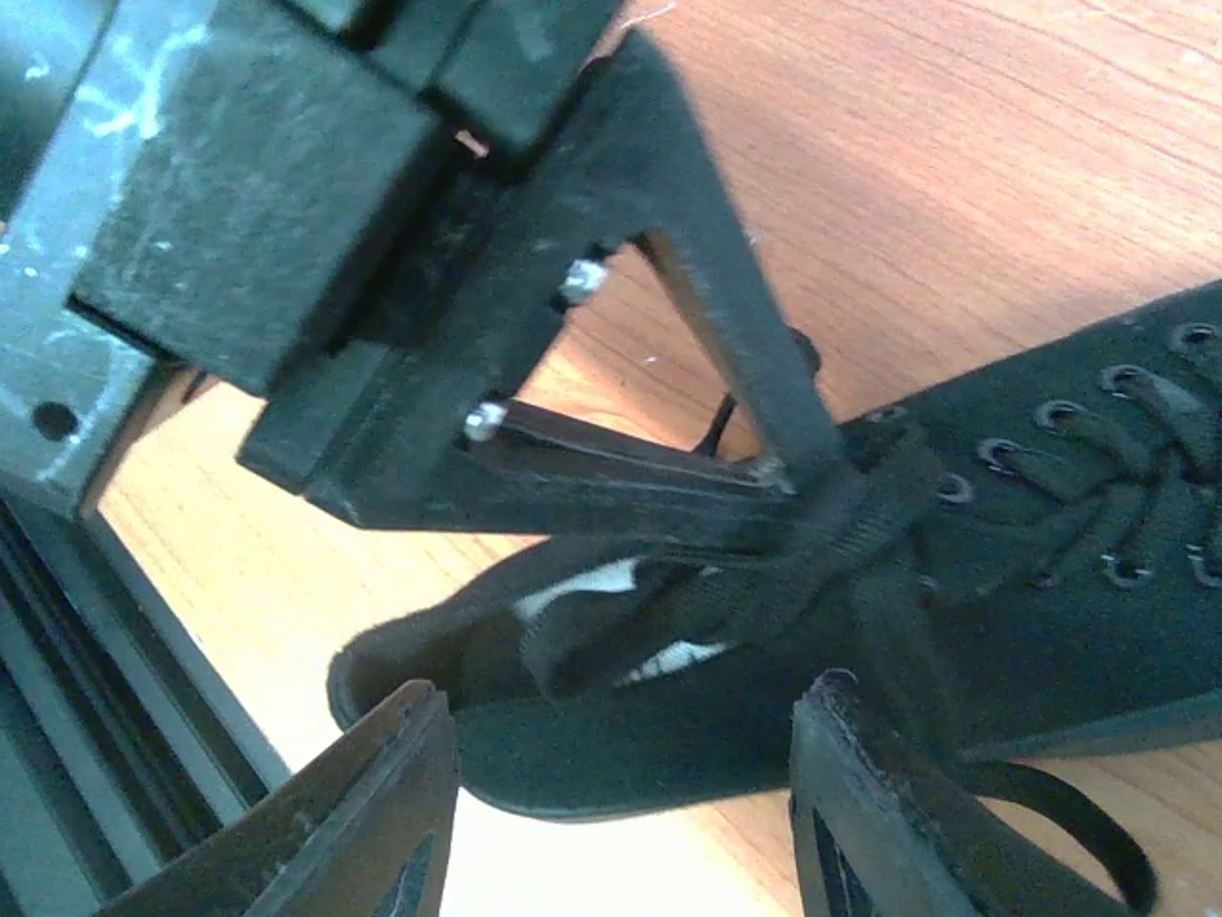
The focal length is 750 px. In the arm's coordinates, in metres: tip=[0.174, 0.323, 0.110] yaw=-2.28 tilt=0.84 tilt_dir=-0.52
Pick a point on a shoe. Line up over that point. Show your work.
Shoe: at (1003, 562)
Going straight down, the gripper lands at: (676, 731)
Offset right in the image ≈ 0.062 m
Offset up in the image ≈ 0.029 m
Image right, in the arm's axes = (cos(yaw), sin(yaw)) = (cos(-2.28), sin(-2.28)) = (-0.651, -0.759)
Image up, in the arm's axes = (-sin(yaw), cos(yaw)) = (0.759, -0.651)
Move = offset right · image right + offset up · image up = 0.062 · (-0.651, -0.759) + 0.029 · (0.759, -0.651) = (-0.018, -0.066) m
Target = tip + move = (0.174, 0.323) + (-0.018, -0.066) = (0.156, 0.257) m
Length of the move = √((-0.018)² + (-0.066)²) = 0.068 m
Lined up to begin with (within 0.02 m)? 0.068 ≥ 0.02, so no
